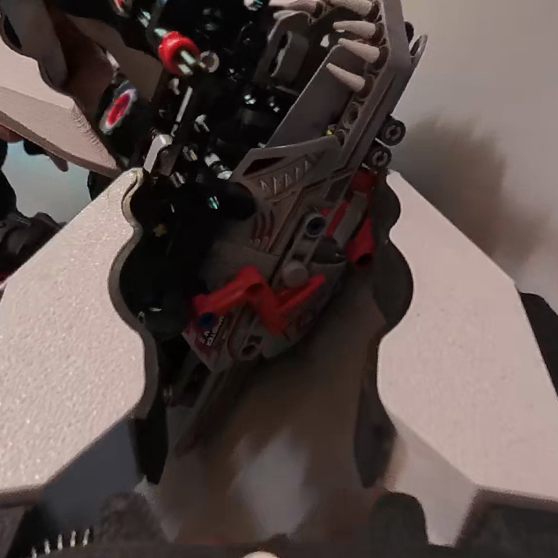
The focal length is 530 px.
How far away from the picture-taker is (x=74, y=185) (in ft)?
1.382

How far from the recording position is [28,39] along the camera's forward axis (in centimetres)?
21.4

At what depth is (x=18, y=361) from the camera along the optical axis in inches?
3.05

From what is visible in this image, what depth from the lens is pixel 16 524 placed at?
61 millimetres

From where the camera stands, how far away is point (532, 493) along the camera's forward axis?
0.217 ft

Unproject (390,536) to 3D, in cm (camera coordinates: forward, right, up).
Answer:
(6.1, 1.1, -2.7)

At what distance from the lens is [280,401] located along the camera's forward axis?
0.619 feet

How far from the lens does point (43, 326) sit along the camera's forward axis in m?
0.083

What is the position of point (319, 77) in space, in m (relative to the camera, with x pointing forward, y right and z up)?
(0.126, 0.009, 0.051)

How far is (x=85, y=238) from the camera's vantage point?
10.1 centimetres

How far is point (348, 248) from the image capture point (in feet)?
0.519
